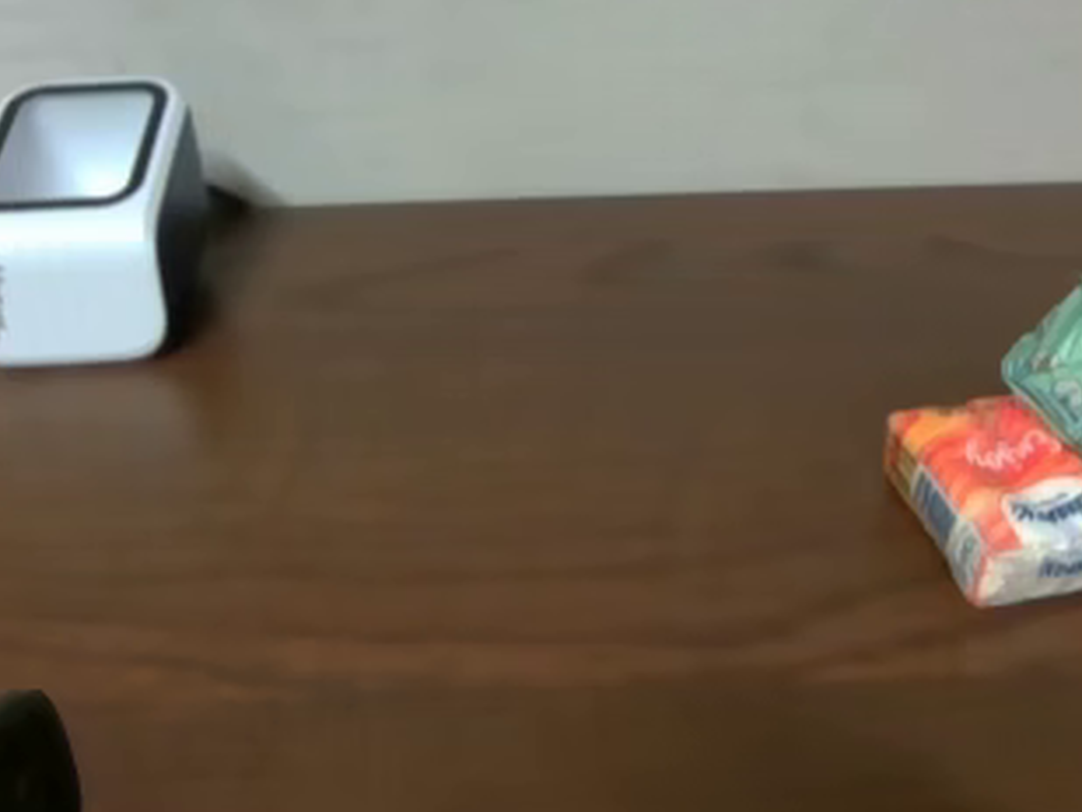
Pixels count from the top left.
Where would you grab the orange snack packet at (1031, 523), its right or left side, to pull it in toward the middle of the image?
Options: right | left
left
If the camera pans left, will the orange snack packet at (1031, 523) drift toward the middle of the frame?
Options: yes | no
no
